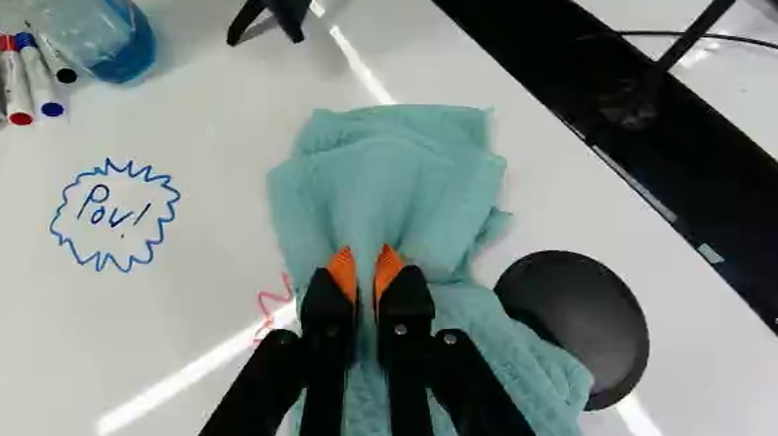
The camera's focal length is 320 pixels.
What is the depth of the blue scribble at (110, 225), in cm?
24.9
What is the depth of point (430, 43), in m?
0.272
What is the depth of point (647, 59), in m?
0.237
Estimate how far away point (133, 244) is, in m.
0.240
